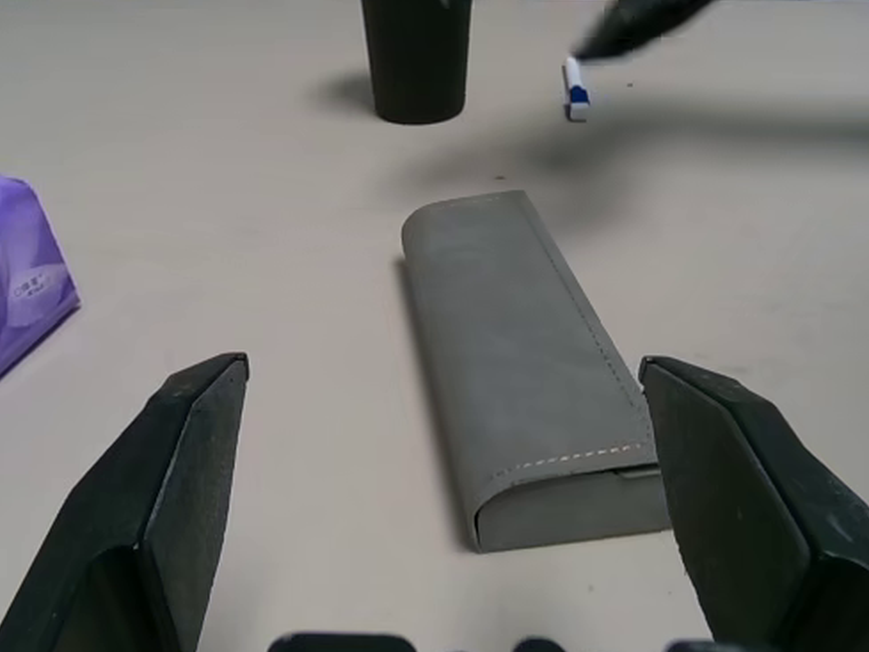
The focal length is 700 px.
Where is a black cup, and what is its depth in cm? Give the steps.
Location: (418, 34)
Opposite edges: (365, 24), (470, 6)
Apparent size = sqrt((470 - 365)**2 + (24 - 6)**2) = 107 px
True size ~ 6.3 cm
Distance from the camera = focal length * true size / apparent size = 700 * 6.3 / 107 = 41.2 cm
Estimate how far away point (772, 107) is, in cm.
42.6
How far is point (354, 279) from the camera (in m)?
0.304
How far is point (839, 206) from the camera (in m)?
0.323
